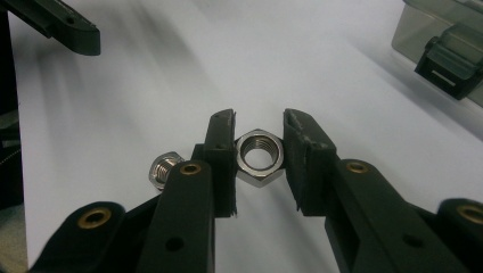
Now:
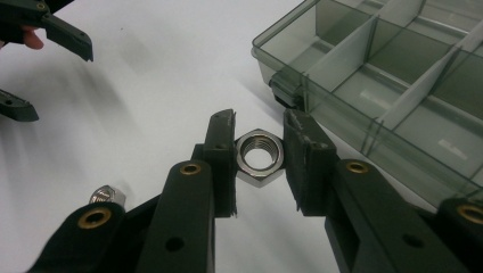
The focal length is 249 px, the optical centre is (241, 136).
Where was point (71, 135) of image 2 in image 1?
[125, 85]
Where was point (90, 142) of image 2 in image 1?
[150, 96]
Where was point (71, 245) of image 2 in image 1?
on the gripper
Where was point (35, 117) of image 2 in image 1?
[97, 51]
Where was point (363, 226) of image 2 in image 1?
on the gripper
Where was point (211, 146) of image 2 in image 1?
on the gripper
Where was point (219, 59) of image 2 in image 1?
[320, 13]
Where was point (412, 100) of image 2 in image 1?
out of view
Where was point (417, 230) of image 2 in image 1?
on the gripper
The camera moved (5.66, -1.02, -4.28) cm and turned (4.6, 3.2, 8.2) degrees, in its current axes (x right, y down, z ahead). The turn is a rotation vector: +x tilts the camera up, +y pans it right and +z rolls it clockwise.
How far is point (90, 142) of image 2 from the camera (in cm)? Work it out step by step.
Match in image 1: (150, 96)
Lens distortion: small
With the camera's turn undone = (150, 96) rotated by (-4.6, -3.2, -8.2) degrees = (131, 130)
Shift in x = 131 - 90 = 41 px
Pixels from centre = 131 - 241 = -110 px
Depth = (focal length * move right - pixels from centre * move ahead) / shift = (249 * 5.66 - (-110) * (-4.28)) / 41 = (1409.34 - 470.8) / 41 = 938.54 / 41 = 22.9 cm
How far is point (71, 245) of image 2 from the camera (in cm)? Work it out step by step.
Match in image 1: it moves with the camera, so can't triangulate
Estimated depth: about 5.1 cm
